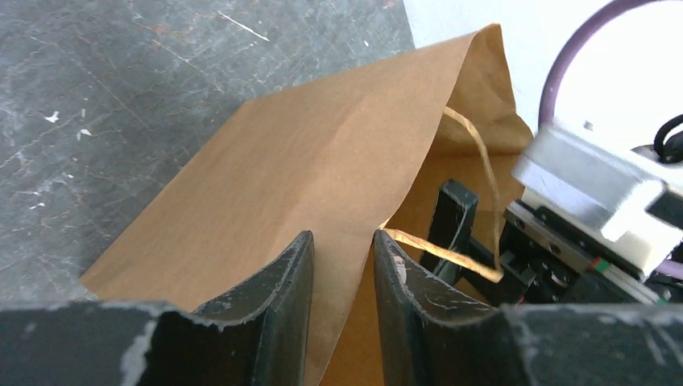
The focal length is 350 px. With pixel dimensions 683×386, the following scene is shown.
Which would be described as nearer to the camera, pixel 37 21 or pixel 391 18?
pixel 37 21

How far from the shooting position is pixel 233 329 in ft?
0.143

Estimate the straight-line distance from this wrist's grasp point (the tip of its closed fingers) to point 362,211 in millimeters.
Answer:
16

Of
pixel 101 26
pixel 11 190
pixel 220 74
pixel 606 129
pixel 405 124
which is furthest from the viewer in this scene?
pixel 606 129

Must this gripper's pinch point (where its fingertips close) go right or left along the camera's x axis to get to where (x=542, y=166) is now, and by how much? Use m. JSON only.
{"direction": "right", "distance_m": 0.074}

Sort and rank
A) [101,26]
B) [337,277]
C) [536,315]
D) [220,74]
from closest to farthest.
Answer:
1. [536,315]
2. [337,277]
3. [101,26]
4. [220,74]

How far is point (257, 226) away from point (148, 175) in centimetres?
21.9

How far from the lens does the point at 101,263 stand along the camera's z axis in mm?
310

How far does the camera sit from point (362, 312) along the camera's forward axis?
261 millimetres

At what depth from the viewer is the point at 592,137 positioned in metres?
0.121

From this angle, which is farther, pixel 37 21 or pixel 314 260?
pixel 37 21

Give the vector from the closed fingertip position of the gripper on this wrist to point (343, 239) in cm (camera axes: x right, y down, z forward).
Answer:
(0.0, 0.1, 0.1)

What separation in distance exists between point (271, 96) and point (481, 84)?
224 millimetres

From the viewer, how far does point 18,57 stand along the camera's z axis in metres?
0.284

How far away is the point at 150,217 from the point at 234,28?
0.811 ft

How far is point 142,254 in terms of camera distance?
27.6cm

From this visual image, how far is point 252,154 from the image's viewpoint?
0.286 m

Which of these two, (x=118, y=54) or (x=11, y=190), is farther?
(x=118, y=54)

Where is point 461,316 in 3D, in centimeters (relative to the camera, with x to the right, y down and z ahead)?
(2.1, 2.3, 6.5)

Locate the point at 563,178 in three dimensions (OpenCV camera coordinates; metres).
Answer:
(0.077, -0.005, 0.123)

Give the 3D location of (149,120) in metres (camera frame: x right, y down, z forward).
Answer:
(-0.203, -0.076, 0.354)

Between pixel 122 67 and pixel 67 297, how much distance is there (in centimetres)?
22.1

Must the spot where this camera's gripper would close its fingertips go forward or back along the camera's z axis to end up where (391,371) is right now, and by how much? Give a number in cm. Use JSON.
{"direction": "back", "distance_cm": 5.8}

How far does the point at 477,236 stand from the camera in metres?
0.263

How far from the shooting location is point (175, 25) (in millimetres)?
372

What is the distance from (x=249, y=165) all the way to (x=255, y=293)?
206mm

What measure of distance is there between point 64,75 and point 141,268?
7.60 inches
